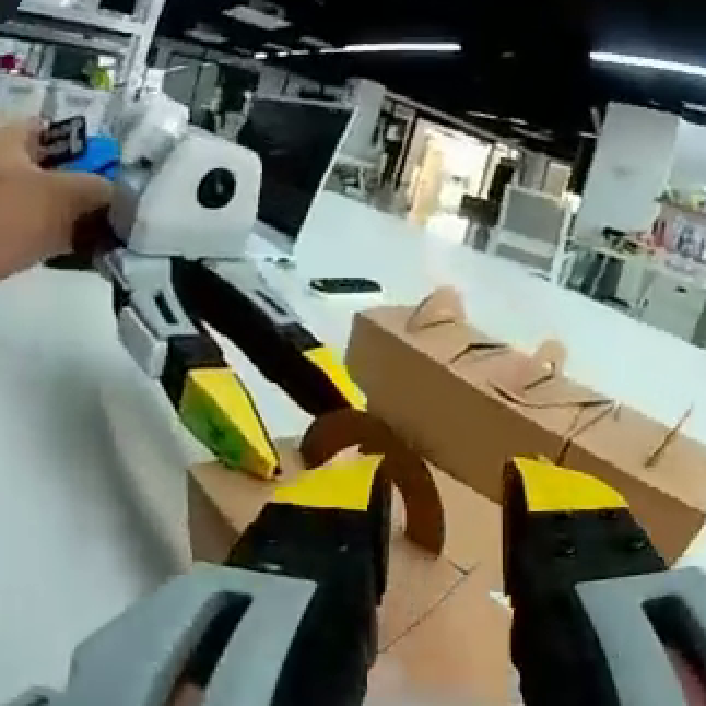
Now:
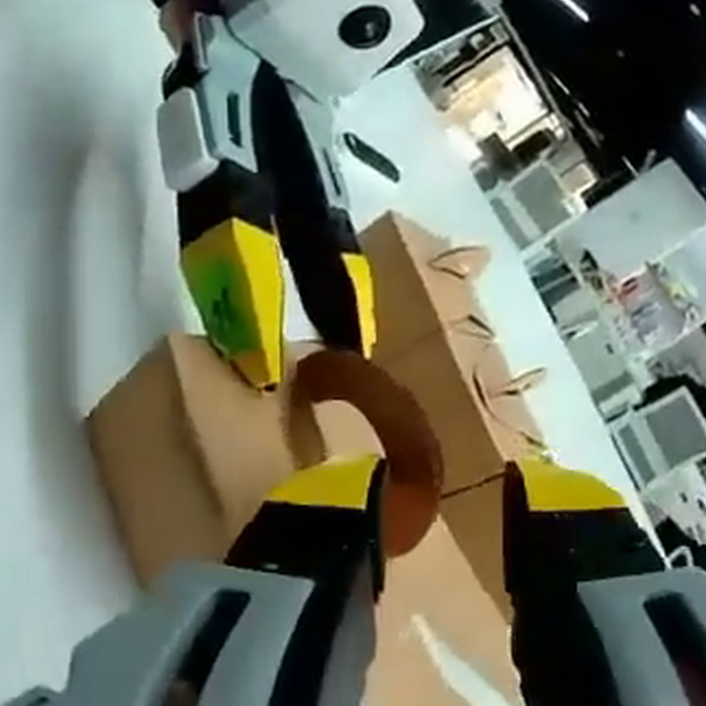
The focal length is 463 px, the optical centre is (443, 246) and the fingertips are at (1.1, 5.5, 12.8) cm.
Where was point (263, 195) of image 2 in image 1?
[207, 344]
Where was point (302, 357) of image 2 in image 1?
[301, 439]
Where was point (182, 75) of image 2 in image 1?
[119, 302]
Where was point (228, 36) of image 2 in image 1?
[134, 256]
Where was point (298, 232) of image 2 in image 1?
[263, 357]
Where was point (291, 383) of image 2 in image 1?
[301, 462]
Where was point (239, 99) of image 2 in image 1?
[163, 292]
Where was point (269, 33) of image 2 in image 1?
[159, 236]
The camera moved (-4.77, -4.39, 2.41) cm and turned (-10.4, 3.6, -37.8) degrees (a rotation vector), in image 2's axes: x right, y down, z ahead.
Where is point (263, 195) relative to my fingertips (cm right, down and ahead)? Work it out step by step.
In image 1: (207, 344)
Lens distortion: too large to triangulate
Estimated depth ≈ 14.2 cm
Right of the camera ≈ -5.9 cm
Down from the camera ≈ -1.6 cm
From the fingertips = (right, down, depth) - fingertips = (-5.9, -1.6, 14.2) - (1.1, 5.5, 12.8) = (-7.0, -7.1, 1.4) cm
If I closed now, would that point be between the fingertips? no
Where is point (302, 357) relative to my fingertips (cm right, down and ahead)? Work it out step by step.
In image 1: (301, 439)
Lens distortion: significant, but it mostly cancels in the depth
Without the rotation = (301, 439) rotated by (10.4, -3.6, 37.8) degrees = (214, 223)
Disparity in y = 223 - 357 = -134 px
Pixels from centre = 223 - 246 = -23 px
Depth = (focal length * move down - pixels from centre * move ahead) / disparity = (463 * (-4.39) - (-23) * 2.41) / (-134) = (-2032.57 - (-55.43)) / (-134) = -1977.14 / (-134) = 14.8 cm
Right of the camera ≈ -4.7 cm
Down from the camera ≈ 3.7 cm
From the fingertips = (right, down, depth) - fingertips = (-4.7, 3.7, 14.8) - (1.1, 5.5, 12.8) = (-5.8, -1.8, 2.0) cm
If I closed now, would that point be between the fingertips? no
